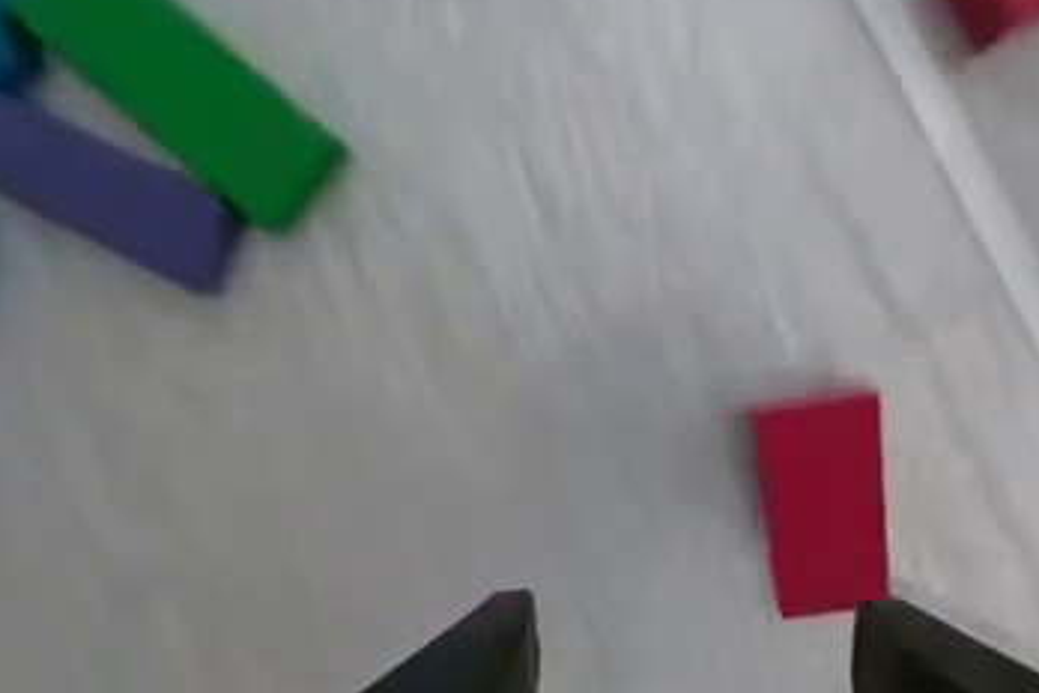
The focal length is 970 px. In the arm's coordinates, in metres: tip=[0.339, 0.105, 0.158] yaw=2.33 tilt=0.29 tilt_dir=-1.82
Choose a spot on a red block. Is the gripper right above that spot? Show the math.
Red block: pixel (819, 500)
Spot straight below the gripper: (743, 475)
Gap right in the picture ≈ 0.020 m
Gap up in the picture ≈ -0.005 m
Picture right, in the arm's axes = (cos(yaw), sin(yaw)) = (cos(2.33), sin(2.33)) = (-0.688, 0.725)
Picture up, in the arm's axes = (-sin(yaw), cos(yaw)) = (-0.725, -0.688)
Move = gap right × picture right + gap up × picture up = 0.020 × (-0.688, 0.725) + (-0.005) × (-0.725, -0.688) = (-0.010, 0.018) m
Target = tip + move = (0.339, 0.105) + (-0.010, 0.018) = (0.329, 0.123) m
Distance to move = √((-0.010)² + 0.018²) = 0.021 m
Lined up (within 0.02 m)? 0.021 ≥ 0.02, so no
